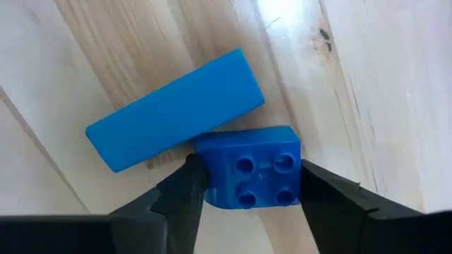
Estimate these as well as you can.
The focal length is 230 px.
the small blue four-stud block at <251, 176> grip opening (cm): 3.7
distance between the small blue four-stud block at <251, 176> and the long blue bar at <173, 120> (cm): 3.8
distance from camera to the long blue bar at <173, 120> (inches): 3.4
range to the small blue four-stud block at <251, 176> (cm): 9.3
